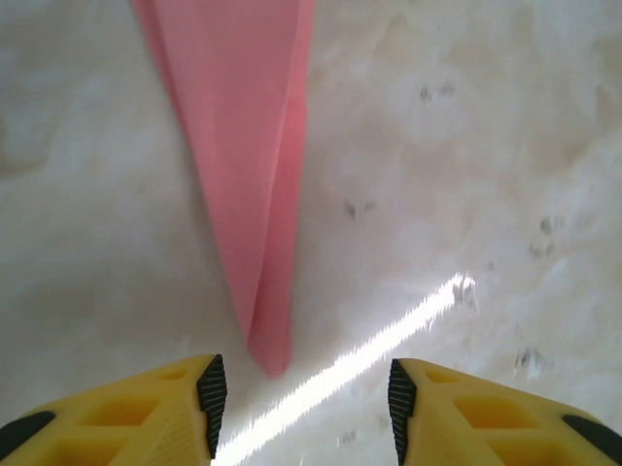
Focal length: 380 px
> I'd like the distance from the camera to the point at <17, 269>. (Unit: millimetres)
The point at <17, 269> sits 122 mm from the camera.
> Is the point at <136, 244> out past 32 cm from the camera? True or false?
False
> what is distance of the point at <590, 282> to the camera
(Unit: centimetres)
From the viewpoint of this photo, the point at <590, 282> is 15.7 cm away.
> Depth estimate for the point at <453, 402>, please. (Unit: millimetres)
The estimated depth of the point at <453, 402> from the camera is 69 mm.
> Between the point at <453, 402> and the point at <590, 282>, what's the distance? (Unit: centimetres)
From the point at <453, 402> to the point at <590, 282> it is 12.8 cm.
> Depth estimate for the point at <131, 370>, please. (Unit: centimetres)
In this image, the depth of the point at <131, 370> is roughly 12.9 cm.
